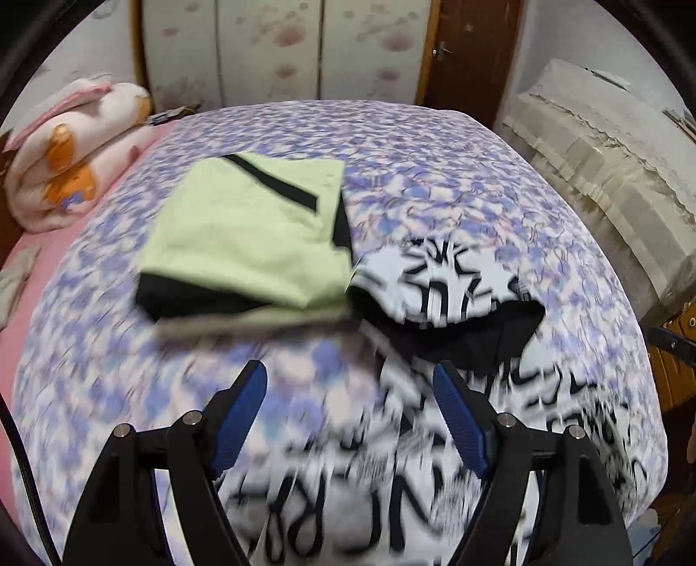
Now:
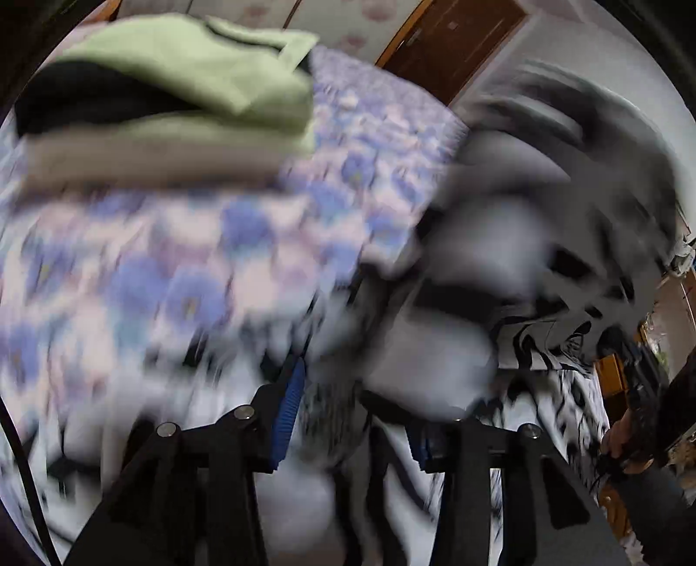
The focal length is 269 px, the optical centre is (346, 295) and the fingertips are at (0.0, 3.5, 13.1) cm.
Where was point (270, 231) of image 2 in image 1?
[343, 364]
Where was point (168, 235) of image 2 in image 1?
[283, 374]
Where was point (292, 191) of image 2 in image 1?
[352, 331]
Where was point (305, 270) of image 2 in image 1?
[366, 385]
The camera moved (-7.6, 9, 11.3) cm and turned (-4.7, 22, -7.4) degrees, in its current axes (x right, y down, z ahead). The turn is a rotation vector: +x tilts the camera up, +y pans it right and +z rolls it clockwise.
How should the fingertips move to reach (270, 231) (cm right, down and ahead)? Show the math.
In image 1: (343, 364)
Lens distortion: small
With the camera's turn undone = (343, 364) rotated by (4.7, -22, 7.4) degrees = (227, 338)
Shift in y = 338 - 231 = 107 px
Pixels from centre = 338 - 295 = 43 px
Depth = (focal length * move down - pixels from centre * move ahead) / shift = (269 * 9 - 43 * 11.3) / 107 = (2421 - 485.9) / 107 = 1935.1 / 107 = 18.1 cm
Right of the camera ≈ -5.3 cm
Down from the camera ≈ -4.5 cm
Offset = (right, down, depth) - fingertips = (-5.3, -4.5, 18.1) - (0.0, 3.5, 13.1) = (-5.3, -8.0, 5.0) cm
Between the fingers? no
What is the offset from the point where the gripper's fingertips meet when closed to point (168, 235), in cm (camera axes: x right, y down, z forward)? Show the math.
In image 1: (283, 374)
Lens distortion: too large to triangulate
Depth by eye ≈ 14.0 cm
Right of the camera ≈ -11.3 cm
Down from the camera ≈ -3.8 cm
Offset = (right, down, depth) - fingertips = (-11.3, -3.8, 14.0) - (0.0, 3.5, 13.1) = (-11.3, -7.3, 0.9) cm
Between the fingers? no
